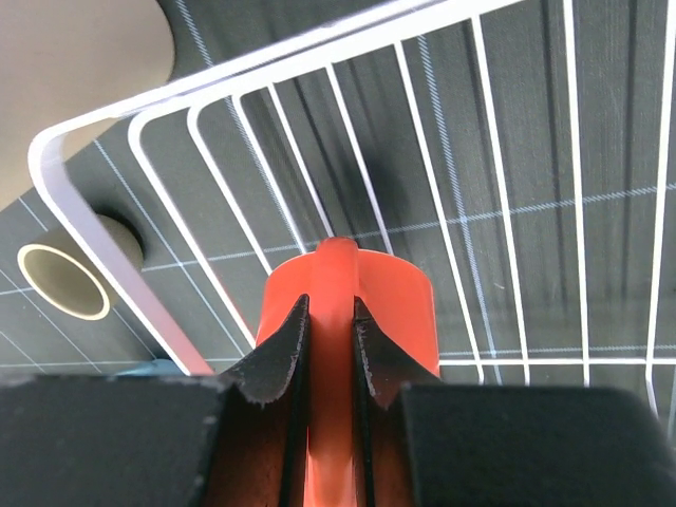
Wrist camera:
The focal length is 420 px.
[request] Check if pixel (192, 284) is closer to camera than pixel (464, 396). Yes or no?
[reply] no
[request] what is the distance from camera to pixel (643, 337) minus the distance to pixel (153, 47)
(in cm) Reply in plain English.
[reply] With pixel (153, 47) set to zero depth, pixel (643, 337) sits at 5.1 centimeters.
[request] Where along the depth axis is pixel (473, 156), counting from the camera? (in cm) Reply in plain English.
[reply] The distance between the camera and pixel (473, 156) comes out to 20.5 centimeters.
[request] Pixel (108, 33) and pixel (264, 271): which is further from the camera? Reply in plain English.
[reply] Between pixel (108, 33) and pixel (264, 271), the object deeper in the scene is pixel (264, 271).
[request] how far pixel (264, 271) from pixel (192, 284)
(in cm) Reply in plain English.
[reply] The distance from pixel (264, 271) to pixel (192, 284) is 7.0 centimeters.
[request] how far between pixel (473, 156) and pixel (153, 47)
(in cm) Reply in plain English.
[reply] distance from pixel (473, 156) to pixel (153, 47) is roughly 16.2 centimeters
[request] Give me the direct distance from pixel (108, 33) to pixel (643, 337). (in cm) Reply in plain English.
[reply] Pixel (108, 33) and pixel (643, 337) are 31.6 centimeters apart.
